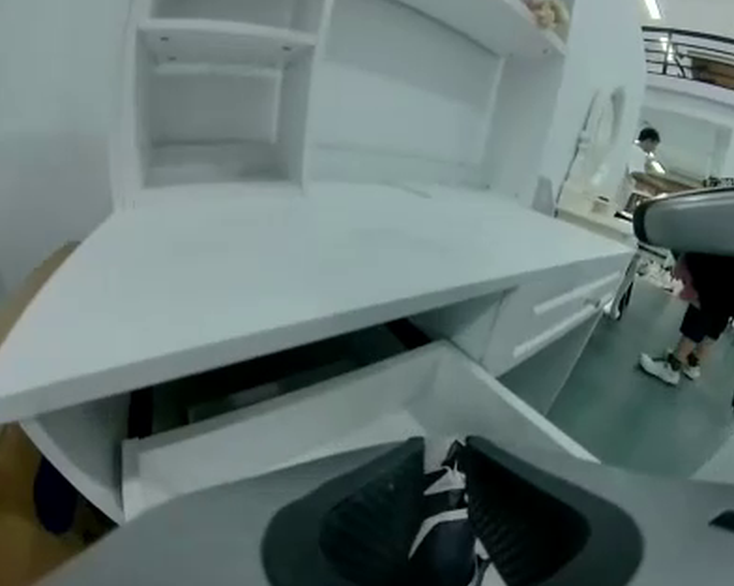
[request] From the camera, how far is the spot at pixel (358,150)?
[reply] Approximately 71.1cm
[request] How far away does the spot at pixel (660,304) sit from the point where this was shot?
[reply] Approximately 194.0cm
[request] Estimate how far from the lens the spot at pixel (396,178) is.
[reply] Approximately 79.4cm
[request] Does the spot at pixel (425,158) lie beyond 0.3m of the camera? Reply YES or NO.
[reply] YES
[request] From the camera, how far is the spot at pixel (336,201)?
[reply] Approximately 46.7cm
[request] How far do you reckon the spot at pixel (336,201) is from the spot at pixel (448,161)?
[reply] Approximately 56.1cm
